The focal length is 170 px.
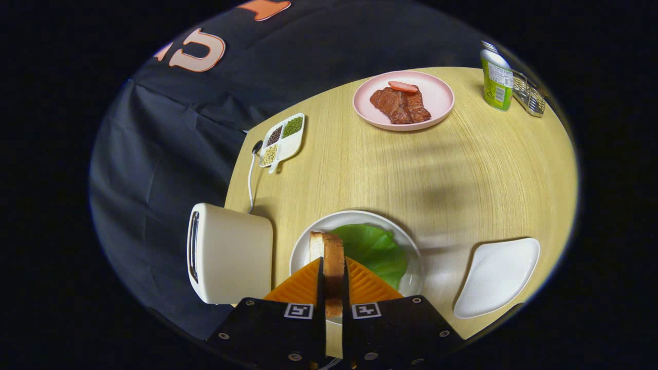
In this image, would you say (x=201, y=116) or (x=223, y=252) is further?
(x=201, y=116)

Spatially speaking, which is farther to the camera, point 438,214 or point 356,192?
point 356,192

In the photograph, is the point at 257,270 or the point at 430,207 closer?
the point at 430,207

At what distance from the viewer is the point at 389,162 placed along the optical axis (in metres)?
0.263

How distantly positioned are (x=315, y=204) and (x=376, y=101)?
274 millimetres

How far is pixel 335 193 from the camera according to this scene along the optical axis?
29.5 cm

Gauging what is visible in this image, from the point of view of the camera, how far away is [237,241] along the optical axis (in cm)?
24.8

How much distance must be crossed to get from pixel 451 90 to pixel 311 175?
35.3cm

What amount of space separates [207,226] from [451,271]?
1.181 ft

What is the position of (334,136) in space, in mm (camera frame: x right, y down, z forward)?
(2, -140, 352)

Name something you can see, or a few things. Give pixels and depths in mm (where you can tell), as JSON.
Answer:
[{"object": "white round plate", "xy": [299, 252], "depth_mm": 260}, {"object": "pink plate", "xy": [437, 95], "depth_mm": 242}, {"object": "empty white tray", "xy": [495, 277]}, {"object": "white toaster", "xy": [229, 254], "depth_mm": 226}, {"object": "green lettuce leaf", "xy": [375, 249], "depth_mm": 203}, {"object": "green bottle", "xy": [496, 79]}]

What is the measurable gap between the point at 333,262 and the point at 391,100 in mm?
317

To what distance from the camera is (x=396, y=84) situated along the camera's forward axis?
10.15 inches

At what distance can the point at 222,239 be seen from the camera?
0.224m

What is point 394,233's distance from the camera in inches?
7.88

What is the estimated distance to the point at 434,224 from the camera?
0.195 metres

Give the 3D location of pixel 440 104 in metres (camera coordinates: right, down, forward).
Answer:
(0.206, -0.194, 0.235)

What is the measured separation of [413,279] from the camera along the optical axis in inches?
6.74
